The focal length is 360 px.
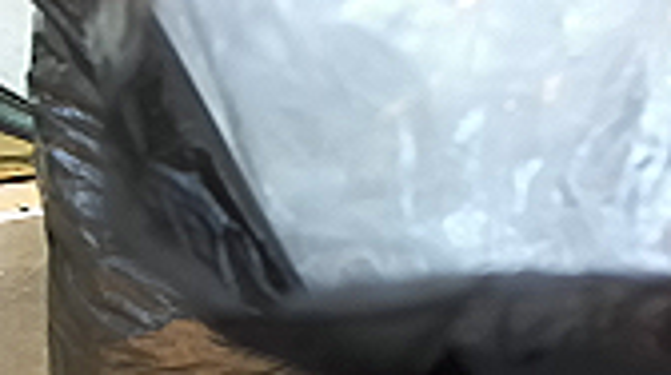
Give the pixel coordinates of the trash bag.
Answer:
[165,233]

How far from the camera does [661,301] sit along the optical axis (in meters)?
0.140

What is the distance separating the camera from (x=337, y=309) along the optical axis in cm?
13.5

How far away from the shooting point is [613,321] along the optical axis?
136 millimetres

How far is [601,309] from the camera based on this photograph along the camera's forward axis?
0.141 m
